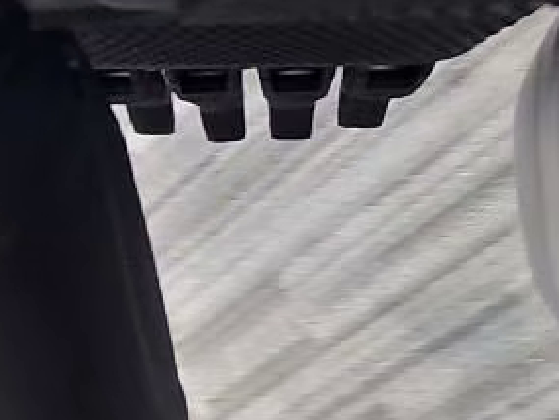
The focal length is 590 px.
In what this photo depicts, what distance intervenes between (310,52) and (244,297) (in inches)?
24.01

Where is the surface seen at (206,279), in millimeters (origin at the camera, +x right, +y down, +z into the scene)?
(-85, 81, 684)

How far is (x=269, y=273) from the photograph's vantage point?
2.164 ft

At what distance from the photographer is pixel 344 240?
634 mm

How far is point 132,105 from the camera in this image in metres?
0.098

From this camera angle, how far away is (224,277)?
678mm

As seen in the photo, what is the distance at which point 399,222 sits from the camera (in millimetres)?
615

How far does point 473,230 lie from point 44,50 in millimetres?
580

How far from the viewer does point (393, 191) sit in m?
0.621

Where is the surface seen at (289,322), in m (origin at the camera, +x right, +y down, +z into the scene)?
(0.010, 0.123, 0.646)

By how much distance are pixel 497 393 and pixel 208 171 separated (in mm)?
378

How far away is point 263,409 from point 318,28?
2.069 feet

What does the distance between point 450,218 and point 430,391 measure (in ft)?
0.554

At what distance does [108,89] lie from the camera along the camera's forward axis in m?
0.083

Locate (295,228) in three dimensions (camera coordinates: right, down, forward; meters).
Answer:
(0.016, 0.021, 0.654)

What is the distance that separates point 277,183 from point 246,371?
213 mm

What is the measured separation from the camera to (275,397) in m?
0.645

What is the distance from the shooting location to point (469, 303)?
586 mm
